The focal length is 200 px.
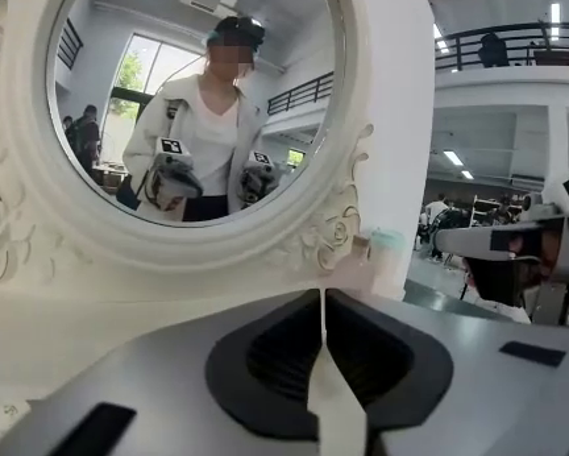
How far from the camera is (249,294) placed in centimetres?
30.2

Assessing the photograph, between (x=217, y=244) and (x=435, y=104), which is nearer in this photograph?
(x=217, y=244)

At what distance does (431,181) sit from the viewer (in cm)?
371.0

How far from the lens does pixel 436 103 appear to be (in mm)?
1766

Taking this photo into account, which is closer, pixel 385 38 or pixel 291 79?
pixel 291 79

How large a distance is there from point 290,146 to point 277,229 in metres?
0.135

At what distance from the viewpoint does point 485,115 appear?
4.991 feet

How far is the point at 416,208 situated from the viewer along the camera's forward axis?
2.145 ft

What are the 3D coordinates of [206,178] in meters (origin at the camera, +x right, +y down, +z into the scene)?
(-0.104, -0.062, 0.254)

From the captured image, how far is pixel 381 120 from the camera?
1.233 feet

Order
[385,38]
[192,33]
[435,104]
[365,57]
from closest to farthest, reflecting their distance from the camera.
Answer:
1. [192,33]
2. [365,57]
3. [385,38]
4. [435,104]

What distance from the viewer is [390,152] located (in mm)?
434

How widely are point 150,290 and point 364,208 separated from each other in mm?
401

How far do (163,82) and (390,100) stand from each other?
18.78 inches

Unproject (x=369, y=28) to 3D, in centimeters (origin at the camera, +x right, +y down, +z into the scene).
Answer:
(15.6, -40.3, 25.4)

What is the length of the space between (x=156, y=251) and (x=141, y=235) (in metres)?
0.024

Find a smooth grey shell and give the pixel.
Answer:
(170, 415)

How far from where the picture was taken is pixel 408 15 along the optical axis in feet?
1.130
